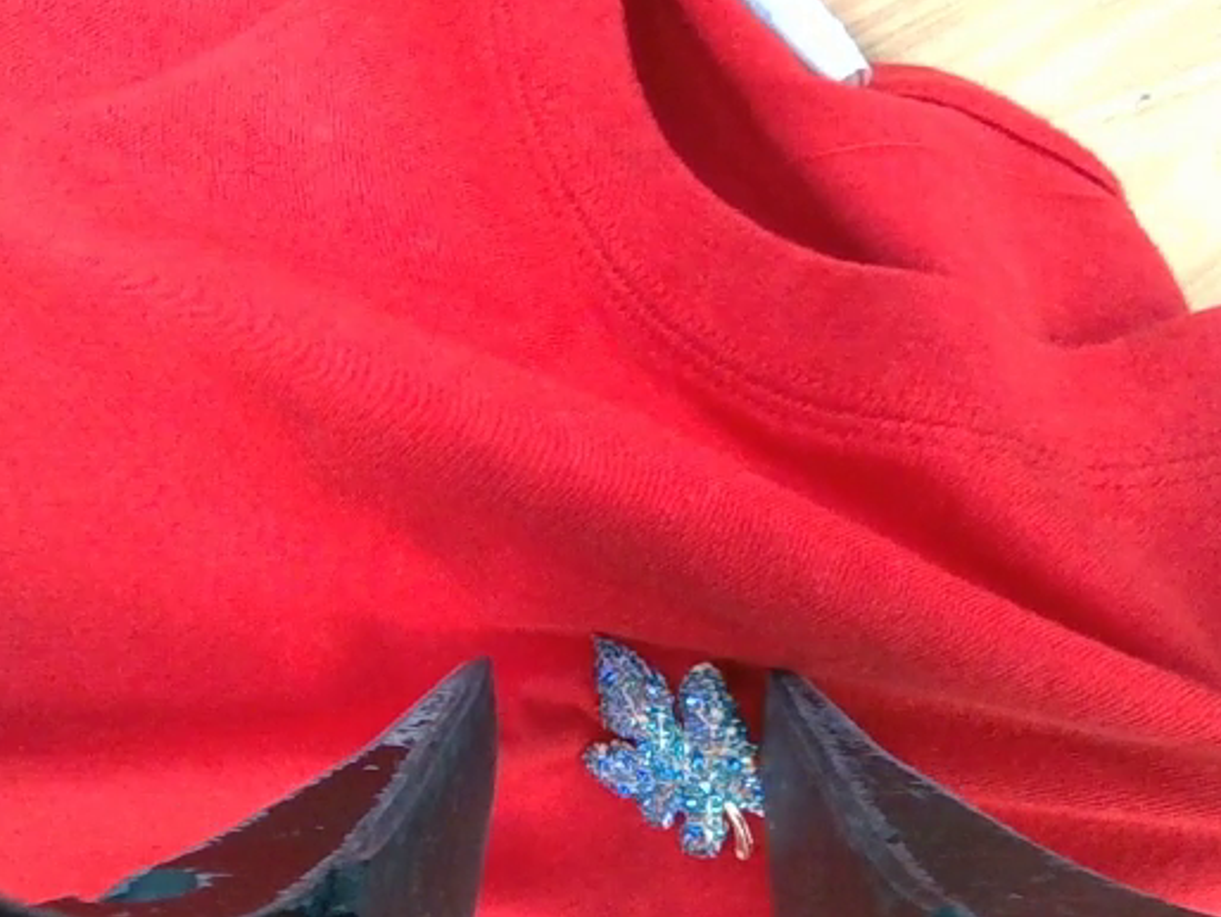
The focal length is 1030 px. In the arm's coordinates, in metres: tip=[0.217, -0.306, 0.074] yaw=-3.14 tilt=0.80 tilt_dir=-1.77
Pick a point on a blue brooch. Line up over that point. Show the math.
Blue brooch: at (678, 763)
Where the gripper would land: (604, 666)
Offset right in the picture ~ 0.012 m
Offset up in the picture ~ -0.016 m
Picture right, in the arm's axes = (cos(yaw), sin(yaw)) = (cos(-3.14), sin(-3.14)) = (-1.000, -0.002)
Picture up, in the arm's axes = (-sin(yaw), cos(yaw)) = (0.002, -1.000)
Move = offset right * picture right + offset up * picture up = 0.012 * (-1.000, -0.002) + (-0.016) * (0.002, -1.000) = (-0.012, 0.016) m
Target = tip + move = (0.217, -0.306) + (-0.012, 0.016) = (0.205, -0.290) m
Distance to move = sqrt((-0.012)**2 + 0.016**2) = 0.02000 m
Lined up before moving (within 0.02 m)? 0.02000 >= 0.02, so no
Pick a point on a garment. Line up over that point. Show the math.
Garment: at (250, 348)
Where the gripper would land: (604, 666)
Offset right in the picture ~ -0.055 m
Offset up in the picture ~ 0.049 m
Picture right, in the arm's axes = (cos(yaw), sin(yaw)) = (cos(-3.14), sin(-3.14)) = (-1.000, -0.002)
Picture up, in the arm's axes = (-sin(yaw), cos(yaw)) = (0.002, -1.000)
Move = offset right * picture right + offset up * picture up = -0.055 * (-1.000, -0.002) + 0.049 * (0.002, -1.000) = (0.055, -0.049) m
Target = tip + move = (0.217, -0.306) + (0.055, -0.049) = (0.272, -0.355) m
Distance to move = sqrt(0.055**2 + (-0.049)**2) = 0.074 m
Lined up before moving (within 0.02 m)? 0.074 >= 0.02, so no
